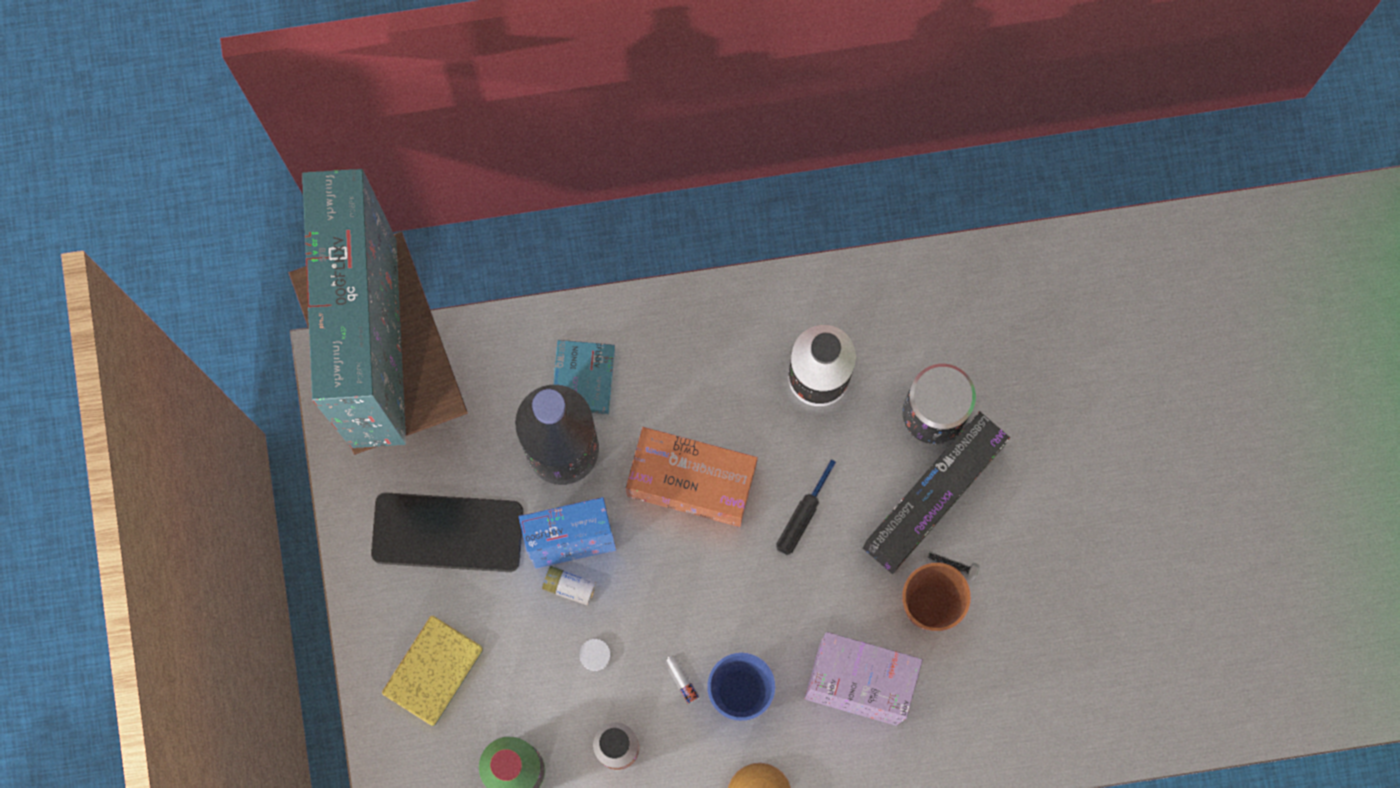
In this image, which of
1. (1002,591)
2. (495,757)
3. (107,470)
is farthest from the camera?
(1002,591)

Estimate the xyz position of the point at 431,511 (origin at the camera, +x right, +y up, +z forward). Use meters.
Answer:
(-0.276, -0.121, 3.171)

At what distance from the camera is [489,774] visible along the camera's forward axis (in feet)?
9.832

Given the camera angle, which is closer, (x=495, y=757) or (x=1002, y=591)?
(x=495, y=757)

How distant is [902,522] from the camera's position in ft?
10.154

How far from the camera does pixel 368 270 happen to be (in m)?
2.667

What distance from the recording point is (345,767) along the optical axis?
12.633 ft

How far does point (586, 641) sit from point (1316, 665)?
747 mm

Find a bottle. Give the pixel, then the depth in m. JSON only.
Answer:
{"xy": [821, 365], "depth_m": 3.046}

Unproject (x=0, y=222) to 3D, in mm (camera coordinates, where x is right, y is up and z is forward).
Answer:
(-897, 220, 3956)

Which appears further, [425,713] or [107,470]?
[425,713]

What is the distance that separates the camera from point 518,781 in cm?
299.4

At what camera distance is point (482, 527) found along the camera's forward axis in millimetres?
3169

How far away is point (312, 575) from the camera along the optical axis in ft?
12.753

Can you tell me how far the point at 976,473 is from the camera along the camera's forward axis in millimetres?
3103

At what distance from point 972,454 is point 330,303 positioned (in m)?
0.759

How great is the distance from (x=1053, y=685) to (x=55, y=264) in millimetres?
1501

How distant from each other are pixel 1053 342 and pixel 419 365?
0.686 metres
